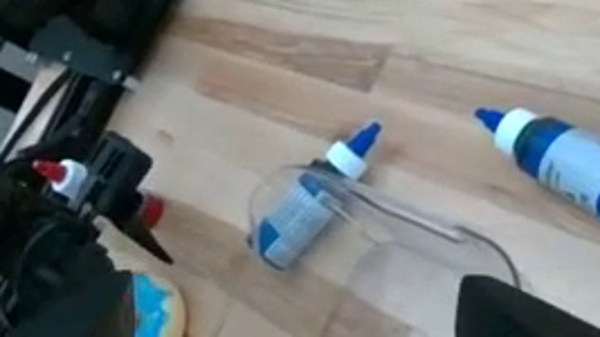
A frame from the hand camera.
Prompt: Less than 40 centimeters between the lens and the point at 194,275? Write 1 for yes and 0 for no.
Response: 0

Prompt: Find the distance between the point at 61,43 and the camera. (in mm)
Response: About 731 millimeters.

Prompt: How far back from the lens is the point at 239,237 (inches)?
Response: Estimated at 22.3 inches.

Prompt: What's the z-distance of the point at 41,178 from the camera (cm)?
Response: 67.6 centimeters from the camera.

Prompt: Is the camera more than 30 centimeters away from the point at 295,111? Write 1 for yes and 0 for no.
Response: 1

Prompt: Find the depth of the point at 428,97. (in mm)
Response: The camera is 509 millimeters from the point at 428,97.

